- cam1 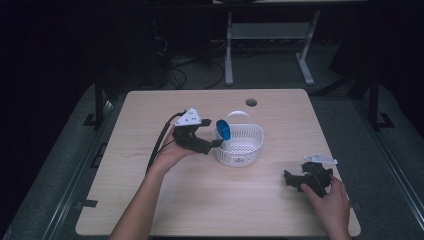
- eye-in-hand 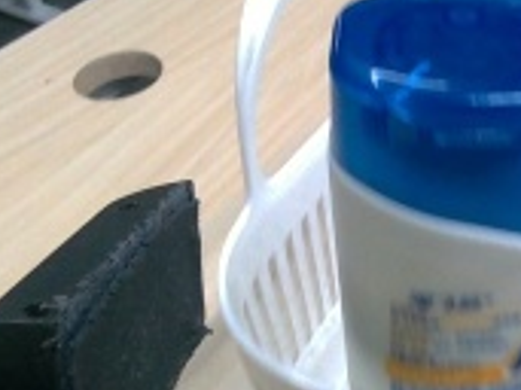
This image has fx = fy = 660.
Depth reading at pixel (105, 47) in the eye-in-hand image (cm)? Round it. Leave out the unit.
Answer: 43
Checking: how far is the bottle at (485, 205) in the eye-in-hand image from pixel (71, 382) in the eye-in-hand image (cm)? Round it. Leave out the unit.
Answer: 6
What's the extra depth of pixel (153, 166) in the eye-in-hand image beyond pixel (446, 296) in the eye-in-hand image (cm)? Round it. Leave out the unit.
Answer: 23
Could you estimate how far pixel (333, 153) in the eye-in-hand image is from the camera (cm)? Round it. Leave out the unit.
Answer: 11
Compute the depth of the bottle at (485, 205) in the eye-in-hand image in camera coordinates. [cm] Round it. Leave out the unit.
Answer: 9
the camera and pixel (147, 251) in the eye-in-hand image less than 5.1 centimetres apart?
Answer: No.
